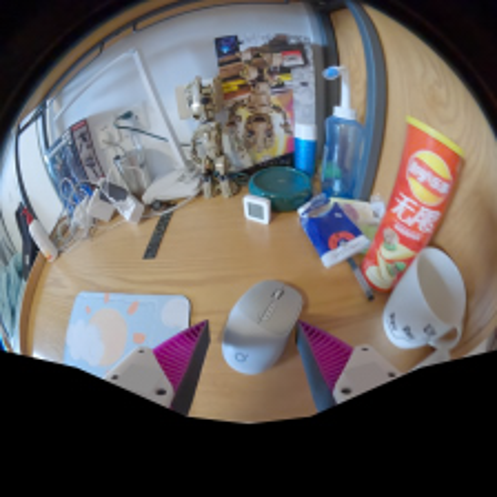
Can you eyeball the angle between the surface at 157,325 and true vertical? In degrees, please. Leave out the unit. 89
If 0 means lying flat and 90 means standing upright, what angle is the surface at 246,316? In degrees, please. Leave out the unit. 3
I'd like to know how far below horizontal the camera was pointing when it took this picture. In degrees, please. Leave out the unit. 48
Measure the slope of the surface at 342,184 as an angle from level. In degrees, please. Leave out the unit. 85
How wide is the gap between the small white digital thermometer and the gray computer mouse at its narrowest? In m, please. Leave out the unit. 0.13
